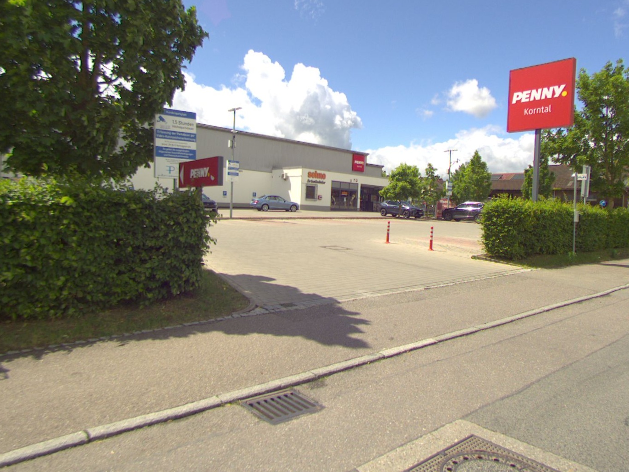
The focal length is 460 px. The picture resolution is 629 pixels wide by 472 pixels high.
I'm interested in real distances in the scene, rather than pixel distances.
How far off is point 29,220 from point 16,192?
34 cm

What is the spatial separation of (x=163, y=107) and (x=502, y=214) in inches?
381

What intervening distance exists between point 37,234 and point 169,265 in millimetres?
1683

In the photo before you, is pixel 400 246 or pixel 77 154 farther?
pixel 400 246

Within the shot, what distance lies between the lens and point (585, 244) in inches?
640

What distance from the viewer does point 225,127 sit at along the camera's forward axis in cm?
4526

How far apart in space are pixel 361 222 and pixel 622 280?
55.8 feet

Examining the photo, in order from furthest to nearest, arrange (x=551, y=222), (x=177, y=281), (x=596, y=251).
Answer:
(x=596, y=251) → (x=551, y=222) → (x=177, y=281)

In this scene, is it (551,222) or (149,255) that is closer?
(149,255)

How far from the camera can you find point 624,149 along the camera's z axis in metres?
18.3

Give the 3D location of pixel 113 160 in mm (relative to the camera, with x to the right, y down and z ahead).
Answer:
(-3640, -1315, 8226)

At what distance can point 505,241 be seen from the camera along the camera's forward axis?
13028mm

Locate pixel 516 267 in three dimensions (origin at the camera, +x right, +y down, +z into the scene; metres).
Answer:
(5.27, 0.79, 11.83)

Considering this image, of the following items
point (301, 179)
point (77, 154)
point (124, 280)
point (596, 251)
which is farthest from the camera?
point (301, 179)

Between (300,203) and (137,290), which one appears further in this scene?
(300,203)

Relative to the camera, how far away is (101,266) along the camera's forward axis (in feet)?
19.1

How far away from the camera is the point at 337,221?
26840 mm

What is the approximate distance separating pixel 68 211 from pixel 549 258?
1274 cm

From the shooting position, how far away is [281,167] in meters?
48.1

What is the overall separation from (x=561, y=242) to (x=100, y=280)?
14032 mm

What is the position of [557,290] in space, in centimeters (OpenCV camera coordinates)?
(494, 106, 926)

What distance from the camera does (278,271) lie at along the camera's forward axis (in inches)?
367

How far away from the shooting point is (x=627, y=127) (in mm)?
18049
